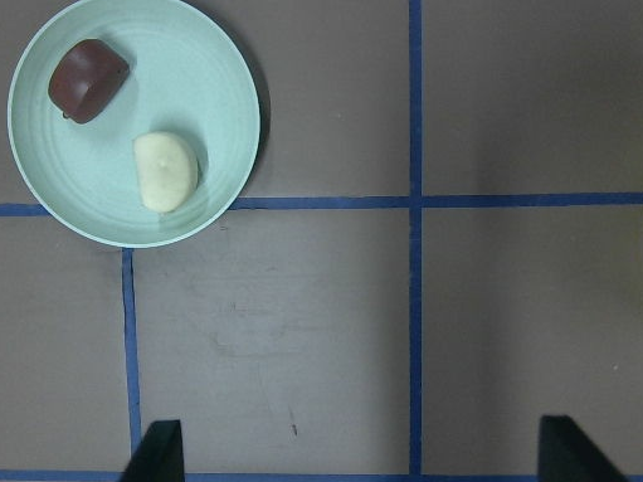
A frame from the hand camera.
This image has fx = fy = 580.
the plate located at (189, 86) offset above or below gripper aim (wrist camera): 5.2 inches up
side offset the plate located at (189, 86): 4.5 inches left
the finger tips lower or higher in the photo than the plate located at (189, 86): lower
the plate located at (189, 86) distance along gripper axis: 13.0 inches
